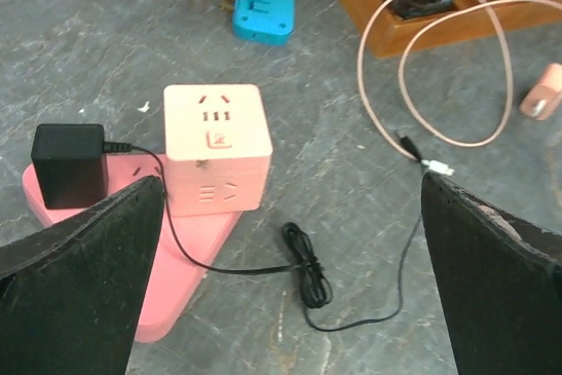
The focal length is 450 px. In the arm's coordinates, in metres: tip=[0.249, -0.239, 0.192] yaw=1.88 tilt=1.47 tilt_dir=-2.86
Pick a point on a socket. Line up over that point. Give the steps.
Socket: at (218, 139)
Where the gripper would land: (231, 304)
Offset right in the picture ~ -0.024 m
Offset up in the picture ~ 0.067 m
Picture right, in the arm's axes = (cos(yaw), sin(yaw)) = (cos(1.88), sin(1.88)) = (-0.304, 0.953)
Picture up, in the arm's axes = (-sin(yaw), cos(yaw)) = (-0.953, -0.304)
Move = offset right * picture right + offset up * picture up = -0.024 * (-0.304, 0.953) + 0.067 * (-0.953, -0.304) = (-0.057, -0.043) m
New position = tip + move = (0.249, -0.239) + (-0.057, -0.043) = (0.192, -0.282) m
Distance to move = sqrt((-0.057)**2 + (-0.043)**2) = 0.071 m
Lined up before the move (within 0.02 m)? 0.071 >= 0.02, so no
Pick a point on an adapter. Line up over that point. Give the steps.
Adapter: at (67, 154)
Where the gripper would land: (231, 304)
Offset right in the picture ~ -0.101 m
Offset up in the picture ~ 0.053 m
Picture right, in the arm's axes = (cos(yaw), sin(yaw)) = (cos(1.88), sin(1.88)) = (-0.304, 0.953)
Picture up, in the arm's axes = (-sin(yaw), cos(yaw)) = (-0.953, -0.304)
Move = offset right * picture right + offset up * picture up = -0.101 * (-0.304, 0.953) + 0.053 * (-0.953, -0.304) = (-0.020, -0.112) m
New position = tip + move = (0.249, -0.239) + (-0.020, -0.112) = (0.229, -0.351) m
Distance to move = sqrt((-0.020)**2 + (-0.112)**2) = 0.114 m
Lined up before the move (within 0.02 m)? 0.114 >= 0.02, so no
